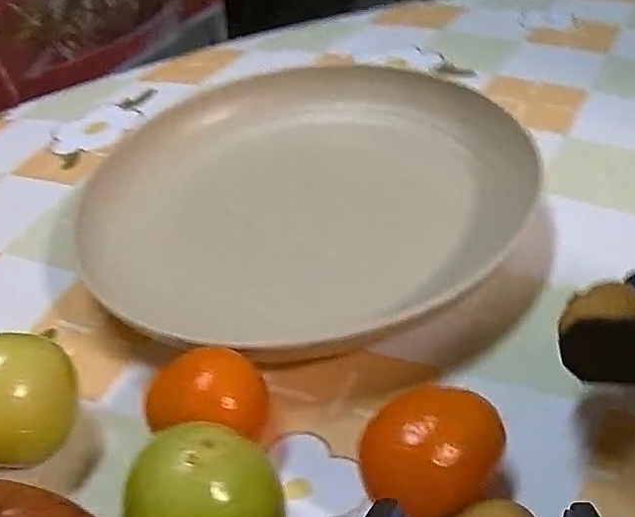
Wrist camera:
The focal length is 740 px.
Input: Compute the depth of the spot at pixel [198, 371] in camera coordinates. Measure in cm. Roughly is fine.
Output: The spot at pixel [198, 371] is at a depth of 22 cm.
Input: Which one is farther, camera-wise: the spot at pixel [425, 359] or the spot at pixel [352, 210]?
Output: When the spot at pixel [425, 359] and the spot at pixel [352, 210] are compared by camera distance, the farther is the spot at pixel [352, 210].
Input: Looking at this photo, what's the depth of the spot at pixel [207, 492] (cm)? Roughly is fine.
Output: From where the picture was taken, the spot at pixel [207, 492] is about 17 cm away.
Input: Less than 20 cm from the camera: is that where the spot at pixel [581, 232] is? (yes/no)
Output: no
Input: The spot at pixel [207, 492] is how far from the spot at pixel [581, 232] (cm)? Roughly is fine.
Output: Going straight from the spot at pixel [581, 232] to the spot at pixel [207, 492] covers 20 cm.
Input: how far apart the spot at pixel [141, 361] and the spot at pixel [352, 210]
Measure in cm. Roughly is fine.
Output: In the real scene, the spot at pixel [141, 361] and the spot at pixel [352, 210] are separated by 11 cm, point to point.
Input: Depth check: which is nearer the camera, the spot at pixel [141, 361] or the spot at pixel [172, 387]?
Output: Of the spot at pixel [172, 387] and the spot at pixel [141, 361], the one nearer the lens is the spot at pixel [172, 387].
